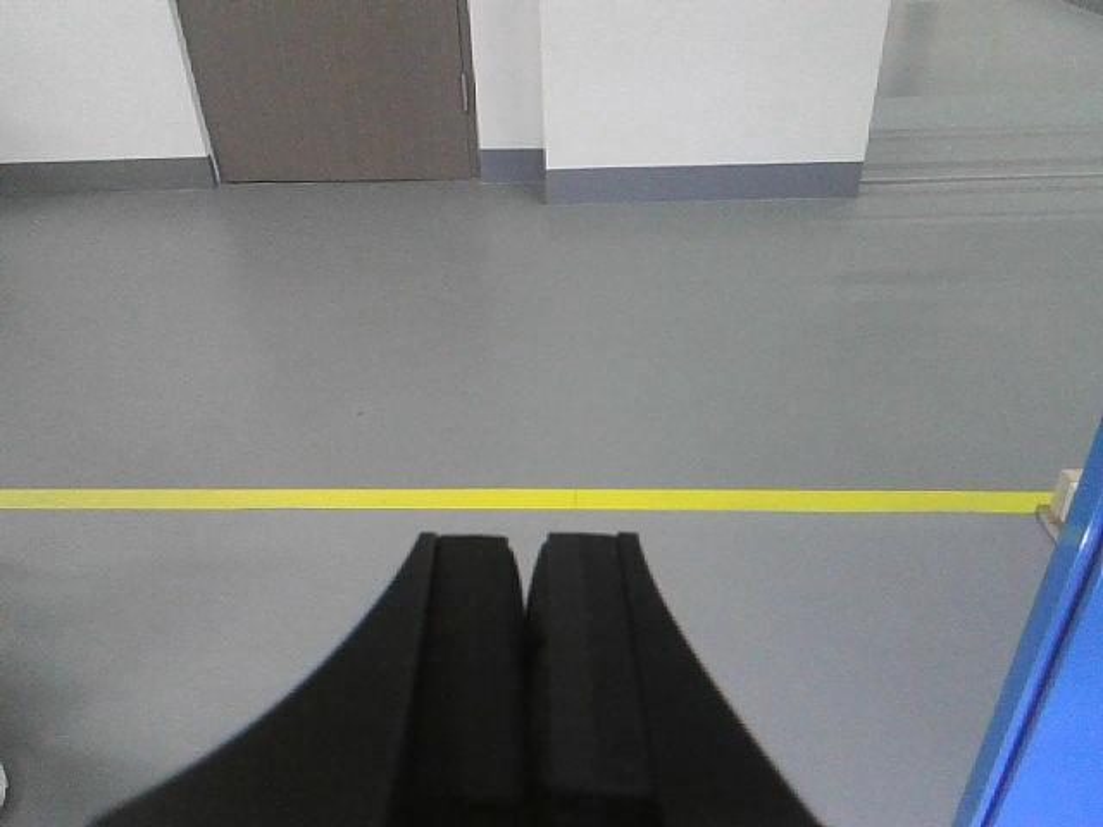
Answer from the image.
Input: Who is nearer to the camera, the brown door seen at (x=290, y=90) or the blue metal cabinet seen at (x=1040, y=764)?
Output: the blue metal cabinet
